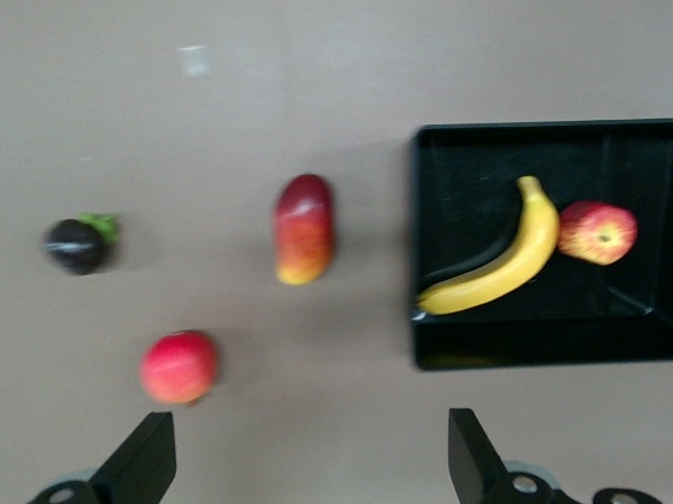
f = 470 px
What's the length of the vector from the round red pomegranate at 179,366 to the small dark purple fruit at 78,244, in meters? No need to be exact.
I get 0.17m.
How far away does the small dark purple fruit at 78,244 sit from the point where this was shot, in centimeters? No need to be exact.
48cm from the camera.
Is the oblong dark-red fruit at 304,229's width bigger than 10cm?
No
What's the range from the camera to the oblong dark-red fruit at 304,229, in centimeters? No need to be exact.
It's roughly 47cm from the lens.
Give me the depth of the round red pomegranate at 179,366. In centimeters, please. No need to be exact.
I'd say 50cm.
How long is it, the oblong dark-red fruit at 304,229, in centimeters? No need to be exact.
11cm.
